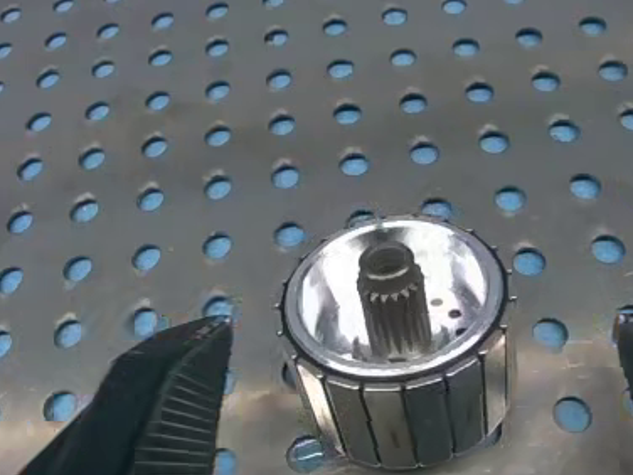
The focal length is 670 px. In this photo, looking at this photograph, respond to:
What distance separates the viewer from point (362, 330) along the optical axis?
0.10 metres

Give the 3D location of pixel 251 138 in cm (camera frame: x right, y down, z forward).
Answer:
(-1.7, -2.6, 17.8)

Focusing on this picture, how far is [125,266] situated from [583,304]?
0.10 meters

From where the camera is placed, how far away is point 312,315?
104mm

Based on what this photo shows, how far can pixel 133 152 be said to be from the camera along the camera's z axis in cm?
18.2

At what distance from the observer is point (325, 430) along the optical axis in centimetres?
11.3

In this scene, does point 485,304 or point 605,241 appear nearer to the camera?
point 485,304

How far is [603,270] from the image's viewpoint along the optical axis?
5.48 inches

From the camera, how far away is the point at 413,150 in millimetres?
169

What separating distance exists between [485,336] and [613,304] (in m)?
0.05

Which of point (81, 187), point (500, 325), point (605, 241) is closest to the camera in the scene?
point (500, 325)

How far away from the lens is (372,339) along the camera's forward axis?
0.341ft

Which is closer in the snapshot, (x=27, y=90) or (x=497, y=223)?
(x=497, y=223)

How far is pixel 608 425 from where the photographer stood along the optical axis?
0.12 meters

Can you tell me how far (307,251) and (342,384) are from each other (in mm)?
56

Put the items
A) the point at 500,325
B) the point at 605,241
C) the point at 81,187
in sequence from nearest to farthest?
the point at 500,325, the point at 605,241, the point at 81,187

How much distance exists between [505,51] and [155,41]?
106 millimetres

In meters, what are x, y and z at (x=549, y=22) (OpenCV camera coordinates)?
(0.066, -0.061, 0.187)

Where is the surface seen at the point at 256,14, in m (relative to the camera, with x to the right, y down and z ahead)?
(-0.018, -0.069, 0.208)

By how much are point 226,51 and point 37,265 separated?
0.272 ft

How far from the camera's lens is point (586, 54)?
0.18 metres

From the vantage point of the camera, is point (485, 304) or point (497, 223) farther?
point (497, 223)

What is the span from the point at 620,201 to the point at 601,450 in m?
0.06
